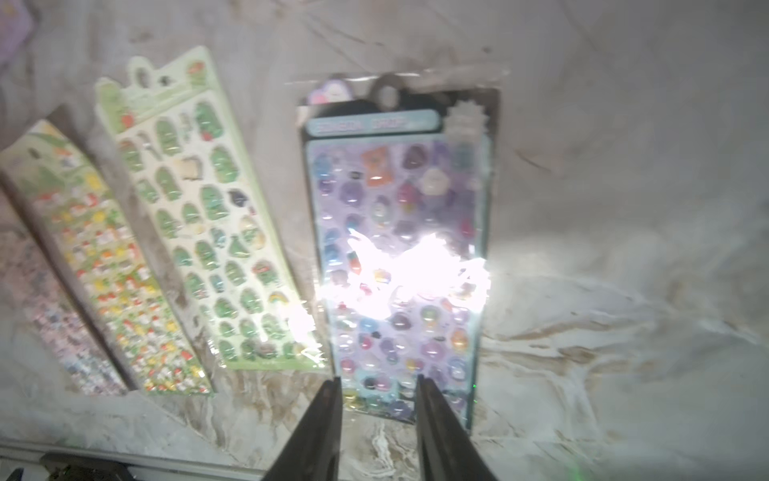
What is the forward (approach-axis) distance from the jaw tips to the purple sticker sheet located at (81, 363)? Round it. 5 in
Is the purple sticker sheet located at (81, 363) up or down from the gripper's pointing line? down
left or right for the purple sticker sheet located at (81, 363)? left
